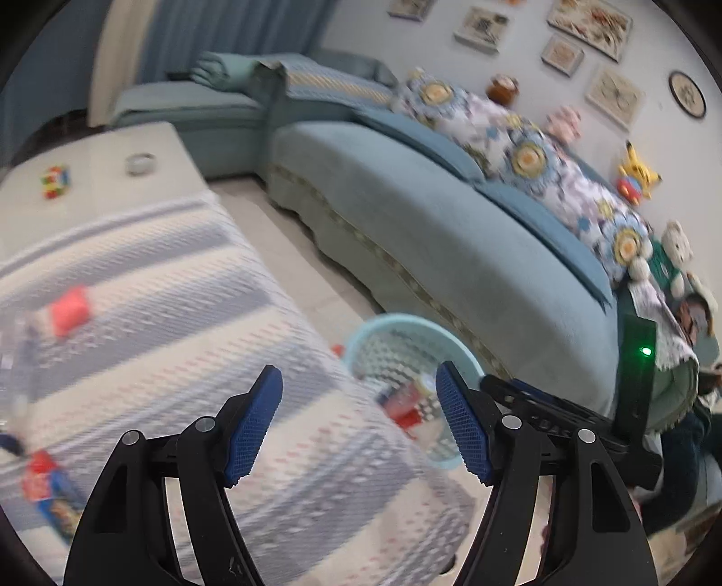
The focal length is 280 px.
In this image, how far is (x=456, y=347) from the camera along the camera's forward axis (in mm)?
486

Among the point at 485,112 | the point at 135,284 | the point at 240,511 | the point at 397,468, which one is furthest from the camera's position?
the point at 485,112

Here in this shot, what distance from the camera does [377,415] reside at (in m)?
0.26

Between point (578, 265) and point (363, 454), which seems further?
point (578, 265)

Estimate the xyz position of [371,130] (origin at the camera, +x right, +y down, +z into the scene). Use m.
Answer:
(0.045, -0.738, 1.060)

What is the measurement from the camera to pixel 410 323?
1.580ft

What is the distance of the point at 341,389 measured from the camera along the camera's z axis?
0.27m

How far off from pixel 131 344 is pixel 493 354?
78.4 centimetres

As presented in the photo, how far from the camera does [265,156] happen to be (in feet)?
3.67

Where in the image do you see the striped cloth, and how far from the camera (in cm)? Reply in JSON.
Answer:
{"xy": [149, 325], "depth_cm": 23.0}

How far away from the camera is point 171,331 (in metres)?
0.24

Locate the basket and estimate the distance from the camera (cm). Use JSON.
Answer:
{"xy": [456, 342], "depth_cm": 48.4}

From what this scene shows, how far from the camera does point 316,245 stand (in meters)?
1.08

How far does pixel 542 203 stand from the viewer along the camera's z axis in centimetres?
90.4

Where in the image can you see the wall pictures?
(582, 17)

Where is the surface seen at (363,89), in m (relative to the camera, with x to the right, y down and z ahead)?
(0.012, -1.021, 1.075)

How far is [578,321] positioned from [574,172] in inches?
27.56

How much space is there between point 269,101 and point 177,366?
1.24 meters

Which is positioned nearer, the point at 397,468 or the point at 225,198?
the point at 397,468

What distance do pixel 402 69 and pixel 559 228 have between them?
4.742ft
